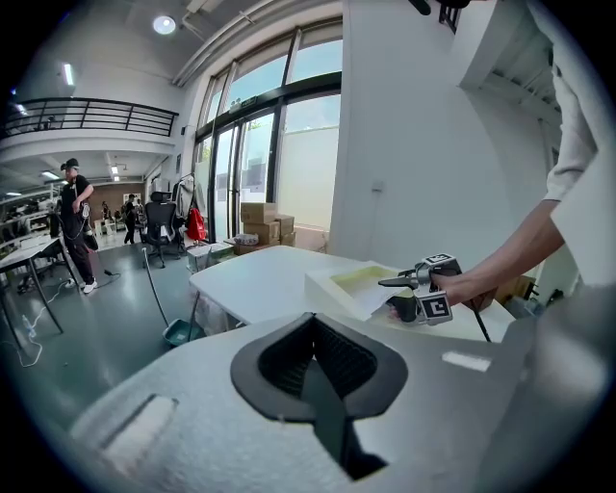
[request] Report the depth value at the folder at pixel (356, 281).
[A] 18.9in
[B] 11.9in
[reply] A
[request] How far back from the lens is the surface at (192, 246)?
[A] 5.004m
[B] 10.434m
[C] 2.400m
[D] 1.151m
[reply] C
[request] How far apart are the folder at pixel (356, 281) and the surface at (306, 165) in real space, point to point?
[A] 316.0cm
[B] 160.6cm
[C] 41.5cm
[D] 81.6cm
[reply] B
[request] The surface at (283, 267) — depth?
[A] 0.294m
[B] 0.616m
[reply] B
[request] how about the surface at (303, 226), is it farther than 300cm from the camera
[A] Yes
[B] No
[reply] B
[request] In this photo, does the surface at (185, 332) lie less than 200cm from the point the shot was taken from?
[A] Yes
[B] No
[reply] A
